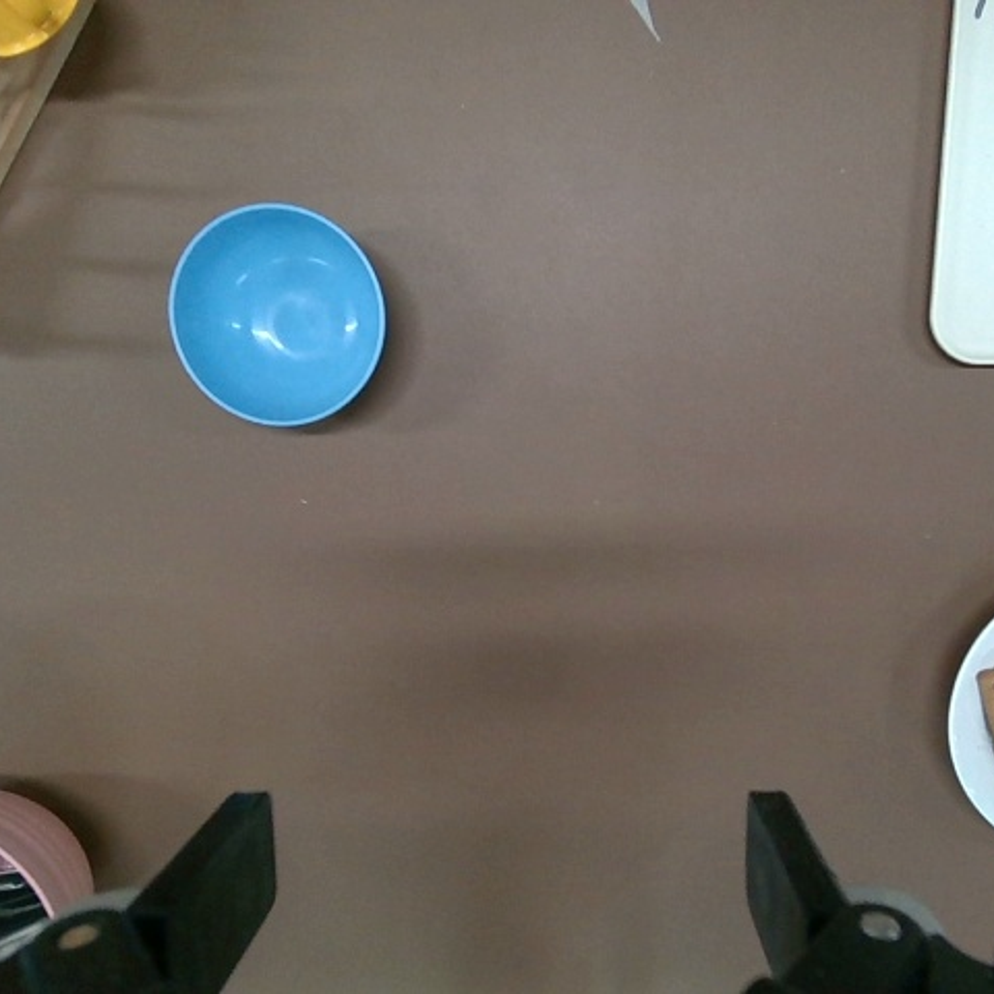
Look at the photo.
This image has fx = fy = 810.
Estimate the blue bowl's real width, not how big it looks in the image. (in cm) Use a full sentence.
To fit around the blue bowl, the fingers should spread 13.1 centimeters.
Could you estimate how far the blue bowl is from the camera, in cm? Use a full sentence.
In camera coordinates, the blue bowl has a depth of 53.7 centimeters.
